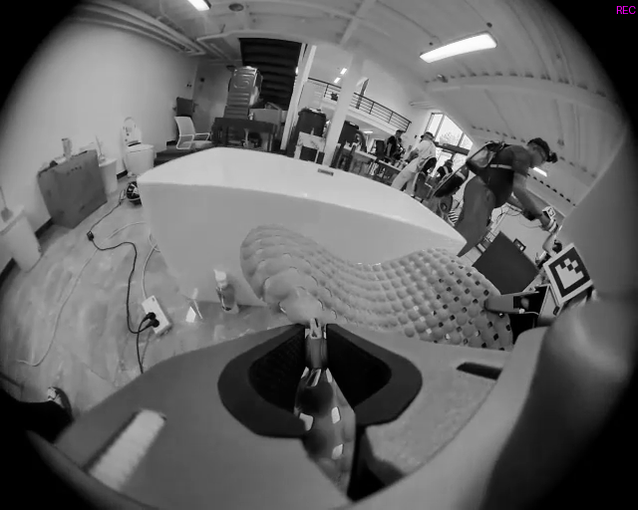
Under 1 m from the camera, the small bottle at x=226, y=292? yep
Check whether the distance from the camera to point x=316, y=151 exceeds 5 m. nope
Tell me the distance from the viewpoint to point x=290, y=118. approx. 2.3 m
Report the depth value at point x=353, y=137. approx. 2.6 m
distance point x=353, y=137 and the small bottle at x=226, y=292 approx. 3.4 m
